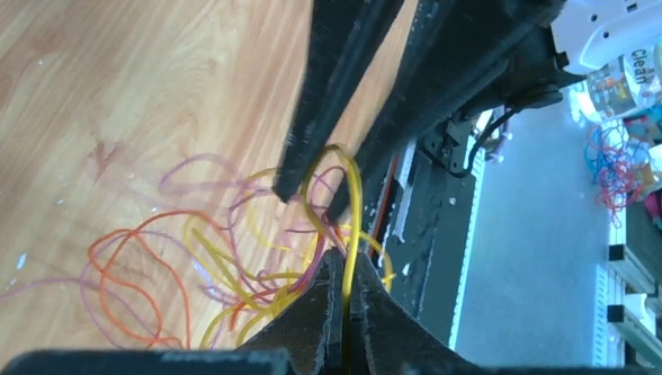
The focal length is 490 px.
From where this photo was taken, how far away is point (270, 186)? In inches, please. Estimated at 15.1 inches.
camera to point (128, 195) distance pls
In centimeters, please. 31.0 centimeters, roughly.
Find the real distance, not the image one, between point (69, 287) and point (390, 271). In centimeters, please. About 26.6 centimeters, straight-line.
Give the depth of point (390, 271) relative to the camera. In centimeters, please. About 44.9 centimeters.
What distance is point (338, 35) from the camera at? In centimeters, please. It's about 11.1 centimeters away.
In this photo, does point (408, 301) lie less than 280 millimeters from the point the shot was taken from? No.
